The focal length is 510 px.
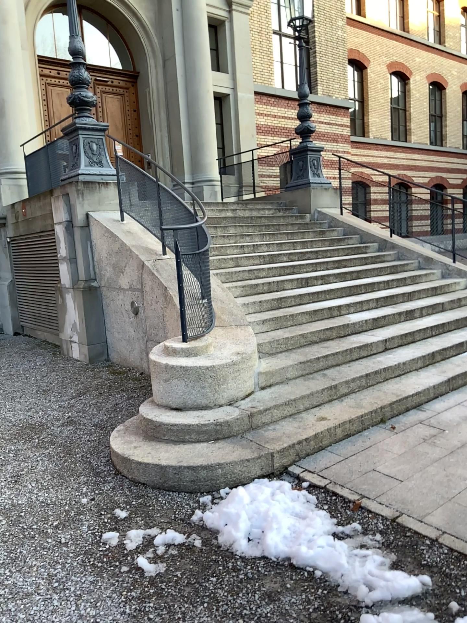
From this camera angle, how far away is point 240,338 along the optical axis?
4.23 metres

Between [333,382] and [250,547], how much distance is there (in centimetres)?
202

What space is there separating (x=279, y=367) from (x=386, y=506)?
1642 mm

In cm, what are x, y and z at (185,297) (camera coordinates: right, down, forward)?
(-42, -7, 450)

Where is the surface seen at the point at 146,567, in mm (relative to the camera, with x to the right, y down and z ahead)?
(-416, 1262, 2477)

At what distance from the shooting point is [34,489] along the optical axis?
328 centimetres

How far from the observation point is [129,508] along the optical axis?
301 cm

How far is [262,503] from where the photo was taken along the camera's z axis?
2881 mm

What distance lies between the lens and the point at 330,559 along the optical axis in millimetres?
2453

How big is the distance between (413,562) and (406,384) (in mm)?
2245

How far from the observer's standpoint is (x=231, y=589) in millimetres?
2311

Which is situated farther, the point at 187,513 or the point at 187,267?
the point at 187,267

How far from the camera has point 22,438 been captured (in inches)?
159

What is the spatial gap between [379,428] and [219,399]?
49.5 inches

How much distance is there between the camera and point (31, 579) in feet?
7.99

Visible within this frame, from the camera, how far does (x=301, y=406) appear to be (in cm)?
397

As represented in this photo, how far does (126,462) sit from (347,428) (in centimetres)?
165

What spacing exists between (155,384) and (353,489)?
5.06 feet

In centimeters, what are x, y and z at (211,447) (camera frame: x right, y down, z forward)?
(-14, 94, 337)
